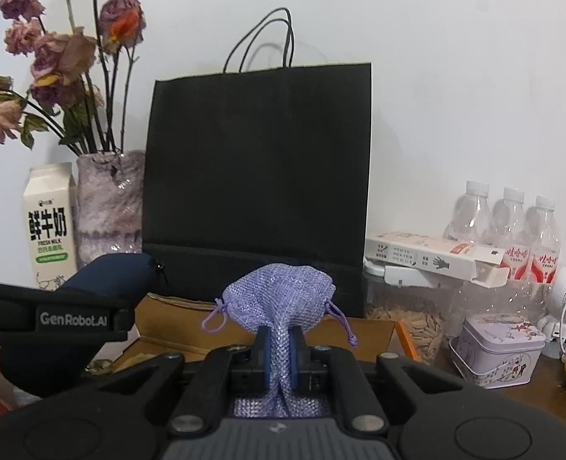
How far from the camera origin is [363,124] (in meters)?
0.268

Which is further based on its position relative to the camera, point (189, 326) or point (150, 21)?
point (150, 21)

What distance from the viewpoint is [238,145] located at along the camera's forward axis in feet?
1.017

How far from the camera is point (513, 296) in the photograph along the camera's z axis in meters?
0.326

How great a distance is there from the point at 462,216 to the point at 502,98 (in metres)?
0.198

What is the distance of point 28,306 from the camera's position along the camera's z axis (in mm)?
95

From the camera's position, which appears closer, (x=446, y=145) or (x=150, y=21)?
(x=446, y=145)

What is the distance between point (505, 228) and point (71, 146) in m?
0.619

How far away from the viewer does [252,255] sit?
0.320 meters

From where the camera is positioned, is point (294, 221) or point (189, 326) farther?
point (189, 326)

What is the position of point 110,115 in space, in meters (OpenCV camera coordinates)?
(-0.206, -0.144, 0.310)

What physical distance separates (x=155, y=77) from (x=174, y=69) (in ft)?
0.117

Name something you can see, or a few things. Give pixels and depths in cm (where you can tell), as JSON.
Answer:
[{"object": "navy pouch", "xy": [109, 280], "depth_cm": 18.3}, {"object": "jar", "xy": [406, 317], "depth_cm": 31.0}, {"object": "white carton", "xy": [435, 256], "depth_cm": 27.1}, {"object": "lilac tin", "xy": [497, 349], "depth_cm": 25.4}, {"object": "lilac mesh drawstring bag", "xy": [280, 293]}]

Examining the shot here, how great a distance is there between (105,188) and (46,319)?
10.72 inches

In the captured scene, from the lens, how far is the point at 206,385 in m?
0.068

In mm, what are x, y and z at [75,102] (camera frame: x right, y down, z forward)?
(-244, -160, 282)

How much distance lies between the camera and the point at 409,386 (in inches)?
2.54

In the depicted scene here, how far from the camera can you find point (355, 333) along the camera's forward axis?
0.982 feet
